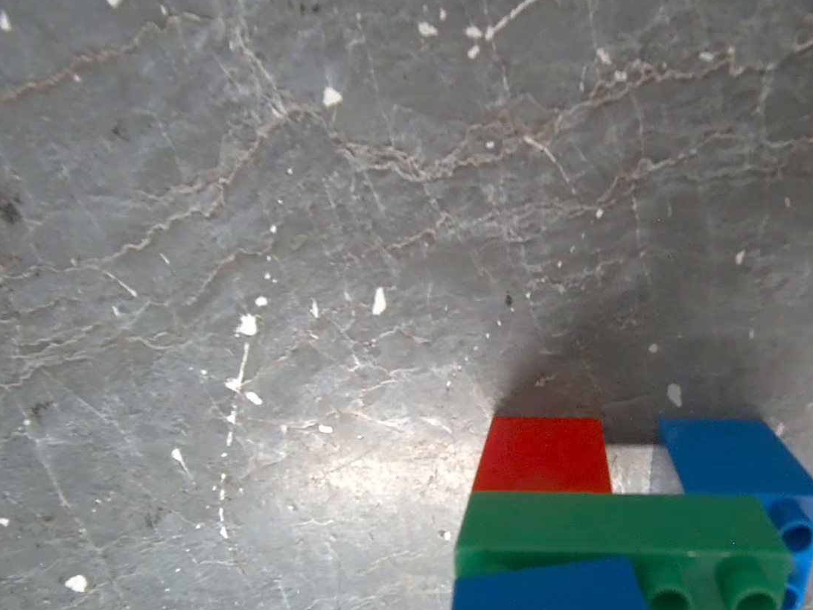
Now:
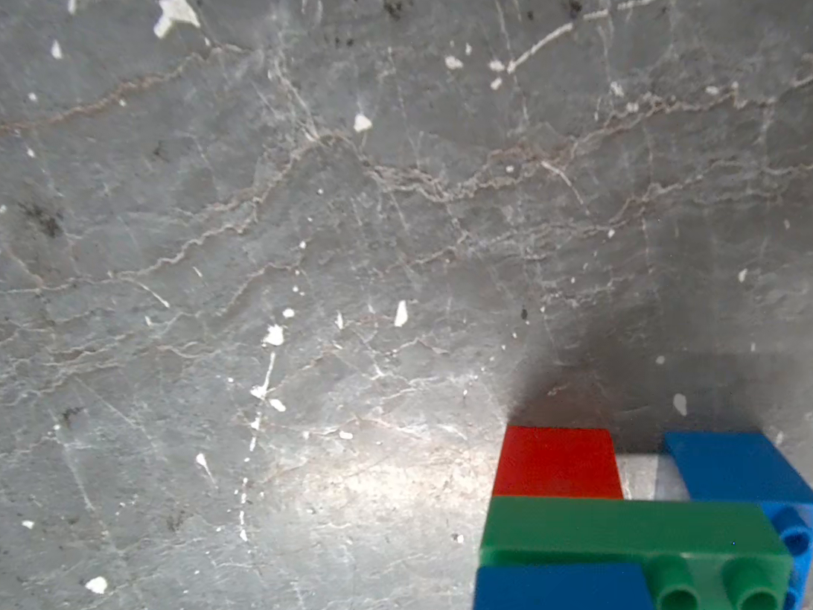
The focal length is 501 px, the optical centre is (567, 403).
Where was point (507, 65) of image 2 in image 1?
[485, 32]
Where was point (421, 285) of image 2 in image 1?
[399, 271]
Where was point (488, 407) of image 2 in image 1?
[472, 398]
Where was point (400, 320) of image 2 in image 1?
[378, 308]
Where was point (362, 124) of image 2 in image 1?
[331, 97]
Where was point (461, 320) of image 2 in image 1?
[442, 307]
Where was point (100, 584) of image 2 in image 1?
[80, 582]
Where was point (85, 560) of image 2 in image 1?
[63, 558]
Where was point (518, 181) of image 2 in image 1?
[499, 158]
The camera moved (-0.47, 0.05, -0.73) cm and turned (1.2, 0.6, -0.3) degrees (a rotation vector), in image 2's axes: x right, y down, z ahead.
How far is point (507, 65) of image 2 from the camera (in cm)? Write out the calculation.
In image 1: (485, 32)
Lens distortion: small, but non-square pixels can throw off triangulation
Depth ≈ 12.2 cm
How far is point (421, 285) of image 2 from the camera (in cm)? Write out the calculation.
In image 1: (399, 271)
Lens distortion: small, but non-square pixels can throw off triangulation
Depth ≈ 14.0 cm
